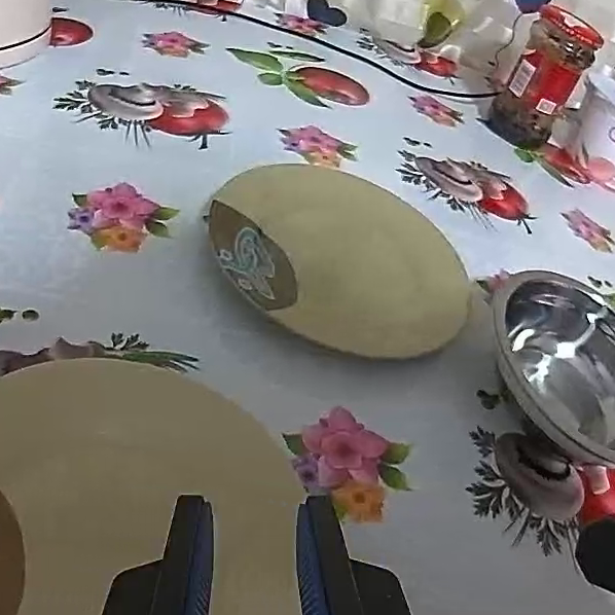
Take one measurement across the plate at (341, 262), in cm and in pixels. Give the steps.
Physical size ≈ 14.8 cm
Edge pixels: (213, 198), (463, 323)
Size in the image = √((463 − 213)² + (323 − 198)²) = 280 px
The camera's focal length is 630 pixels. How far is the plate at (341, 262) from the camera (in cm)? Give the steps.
Distance from the camera = focal length × physical size / size in the image = 630 × 14.8 / 280 = 33.3 cm
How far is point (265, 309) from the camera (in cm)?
28.7
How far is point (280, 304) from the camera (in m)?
0.296
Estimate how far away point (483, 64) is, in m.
0.623
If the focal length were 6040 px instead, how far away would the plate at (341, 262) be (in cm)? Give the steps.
Distance from the camera = focal length × physical size / size in the image = 6040 × 14.8 / 280 = 319.3 cm
